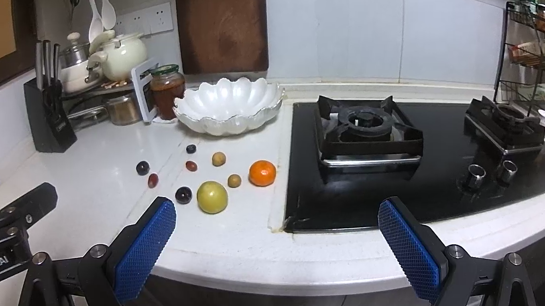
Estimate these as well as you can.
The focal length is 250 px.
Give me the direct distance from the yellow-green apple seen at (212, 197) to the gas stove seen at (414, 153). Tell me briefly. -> About 36.5 centimeters, straight-line.
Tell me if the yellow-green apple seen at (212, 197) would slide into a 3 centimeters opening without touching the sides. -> No
